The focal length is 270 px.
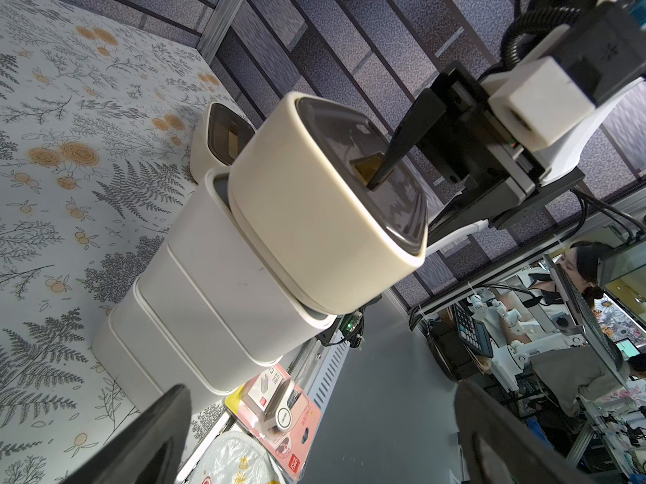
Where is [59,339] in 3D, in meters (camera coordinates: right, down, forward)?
(-0.252, 0.088, 0.256)

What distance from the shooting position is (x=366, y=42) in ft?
2.300

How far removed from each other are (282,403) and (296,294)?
0.258m

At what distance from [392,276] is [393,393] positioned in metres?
0.543

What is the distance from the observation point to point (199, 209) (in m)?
0.167

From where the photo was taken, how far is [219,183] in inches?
6.76

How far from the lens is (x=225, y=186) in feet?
0.576

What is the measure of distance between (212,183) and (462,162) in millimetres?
191

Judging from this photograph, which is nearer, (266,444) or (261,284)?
(261,284)

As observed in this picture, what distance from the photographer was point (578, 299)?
61.1cm

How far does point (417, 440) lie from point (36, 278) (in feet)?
2.169

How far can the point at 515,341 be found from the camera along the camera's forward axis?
117.5cm

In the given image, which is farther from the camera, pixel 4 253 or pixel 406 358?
pixel 406 358

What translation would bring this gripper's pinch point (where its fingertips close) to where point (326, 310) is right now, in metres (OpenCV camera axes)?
(0.003, -0.012, 0.065)

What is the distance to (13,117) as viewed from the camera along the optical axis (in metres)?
0.331

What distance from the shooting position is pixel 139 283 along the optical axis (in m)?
0.216

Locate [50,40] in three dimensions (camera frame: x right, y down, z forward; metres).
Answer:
(-0.441, -0.304, 0.432)

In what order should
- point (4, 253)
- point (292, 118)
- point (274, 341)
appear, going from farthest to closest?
point (4, 253), point (274, 341), point (292, 118)

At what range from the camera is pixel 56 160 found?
0.341 metres

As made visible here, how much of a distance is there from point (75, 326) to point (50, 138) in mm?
246

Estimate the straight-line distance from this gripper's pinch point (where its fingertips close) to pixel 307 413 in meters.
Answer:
0.356

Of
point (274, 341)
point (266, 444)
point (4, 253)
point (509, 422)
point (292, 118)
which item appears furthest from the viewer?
point (266, 444)

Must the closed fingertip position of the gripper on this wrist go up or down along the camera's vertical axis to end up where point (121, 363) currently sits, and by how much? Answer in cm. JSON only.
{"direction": "down", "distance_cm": 5.7}

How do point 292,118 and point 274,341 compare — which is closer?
point 292,118

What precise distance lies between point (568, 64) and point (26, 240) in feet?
1.464

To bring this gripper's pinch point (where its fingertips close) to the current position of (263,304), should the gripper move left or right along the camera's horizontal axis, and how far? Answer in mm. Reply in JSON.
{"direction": "left", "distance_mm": 36}

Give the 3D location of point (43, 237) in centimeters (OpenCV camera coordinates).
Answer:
(-30.3, -0.4, 28.9)
